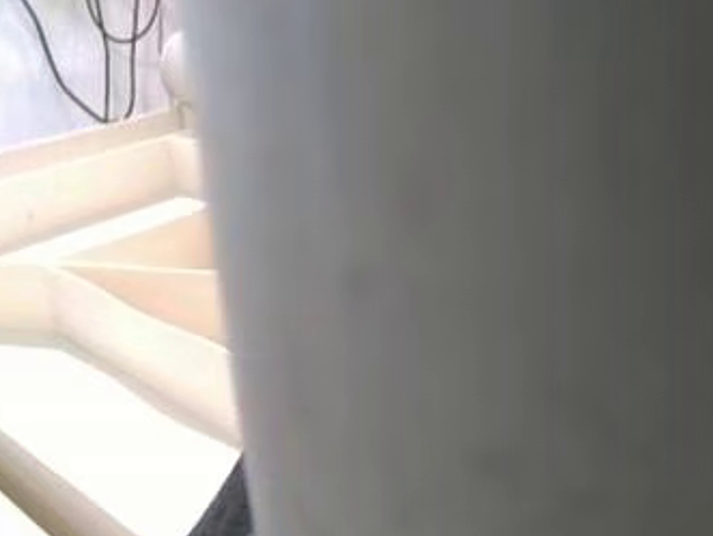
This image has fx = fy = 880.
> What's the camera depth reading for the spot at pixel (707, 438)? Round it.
That's 5 centimetres.
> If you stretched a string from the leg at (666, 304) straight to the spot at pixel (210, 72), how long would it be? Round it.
Straight line: 3 centimetres.
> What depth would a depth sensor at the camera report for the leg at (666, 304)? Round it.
It's about 4 centimetres away.
